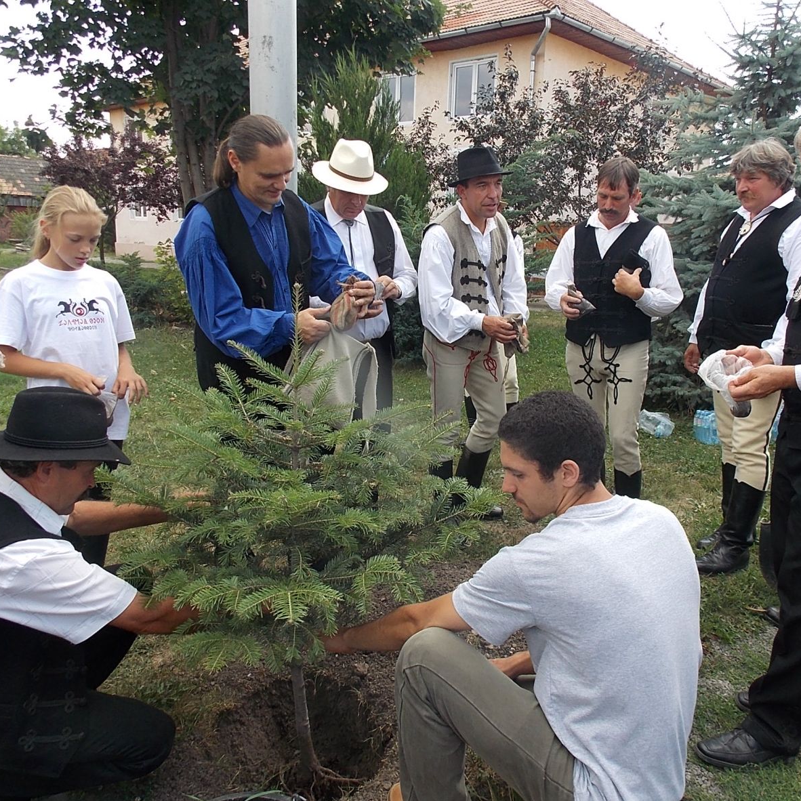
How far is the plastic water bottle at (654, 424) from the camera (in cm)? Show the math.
Edge pixels: (638, 424), (674, 424)
Actual size: about 34.9 cm
Apparent size = 674 - 638 = 36 px
Focal length: about 700 px
Distance from the camera = focal length * actual size / apparent size = 700 * 34.9 / 36 = 678.6 cm
